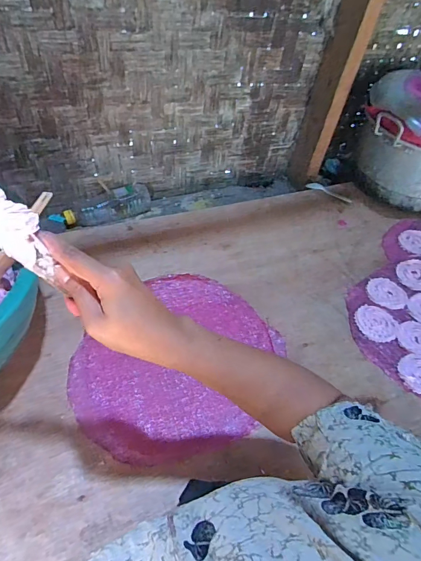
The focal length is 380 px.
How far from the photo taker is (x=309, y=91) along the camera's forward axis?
3.201ft

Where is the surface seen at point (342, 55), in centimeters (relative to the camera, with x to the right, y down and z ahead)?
(30.0, -51.1, 85.8)

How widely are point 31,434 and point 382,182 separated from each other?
91.5 centimetres

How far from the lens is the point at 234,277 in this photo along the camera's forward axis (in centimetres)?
81.2

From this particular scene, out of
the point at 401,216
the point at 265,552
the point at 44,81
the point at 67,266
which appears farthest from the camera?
the point at 401,216

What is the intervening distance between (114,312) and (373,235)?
77.5 centimetres

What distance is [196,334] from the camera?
13.97 inches

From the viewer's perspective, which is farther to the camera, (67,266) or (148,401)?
(148,401)

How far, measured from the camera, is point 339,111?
0.934 m

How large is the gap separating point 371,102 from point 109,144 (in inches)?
25.69

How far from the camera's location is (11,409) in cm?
59.2

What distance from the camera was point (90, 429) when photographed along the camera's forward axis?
57.9 centimetres

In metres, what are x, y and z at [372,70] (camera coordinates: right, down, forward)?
(0.425, -0.551, 0.991)

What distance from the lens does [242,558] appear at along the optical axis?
26.6 centimetres

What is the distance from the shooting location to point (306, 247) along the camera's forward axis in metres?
0.889

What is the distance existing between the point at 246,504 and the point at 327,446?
8.9cm

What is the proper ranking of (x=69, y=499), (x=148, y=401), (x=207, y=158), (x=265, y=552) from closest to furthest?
1. (x=265, y=552)
2. (x=69, y=499)
3. (x=148, y=401)
4. (x=207, y=158)

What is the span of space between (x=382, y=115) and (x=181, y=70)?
459mm

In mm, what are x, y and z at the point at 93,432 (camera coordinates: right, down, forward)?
(-179, 232, 577)

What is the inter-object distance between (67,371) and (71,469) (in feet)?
0.506

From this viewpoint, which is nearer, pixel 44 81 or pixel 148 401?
pixel 148 401

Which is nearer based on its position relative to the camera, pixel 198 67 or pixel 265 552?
pixel 265 552

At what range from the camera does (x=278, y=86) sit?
3.143 ft
